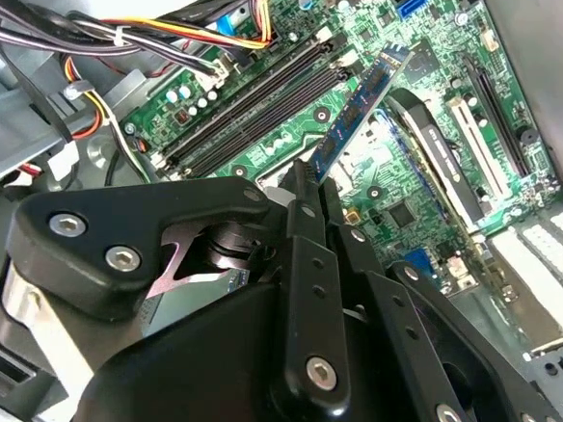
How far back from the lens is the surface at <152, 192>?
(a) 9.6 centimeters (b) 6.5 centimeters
(a)
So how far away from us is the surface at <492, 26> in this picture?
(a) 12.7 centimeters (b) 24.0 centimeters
(b)
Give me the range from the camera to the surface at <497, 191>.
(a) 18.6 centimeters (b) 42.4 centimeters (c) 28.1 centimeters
(c)
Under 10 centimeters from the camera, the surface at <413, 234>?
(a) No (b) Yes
(a)
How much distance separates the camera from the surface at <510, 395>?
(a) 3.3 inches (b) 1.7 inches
(a)
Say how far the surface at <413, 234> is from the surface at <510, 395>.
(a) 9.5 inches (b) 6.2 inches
(a)
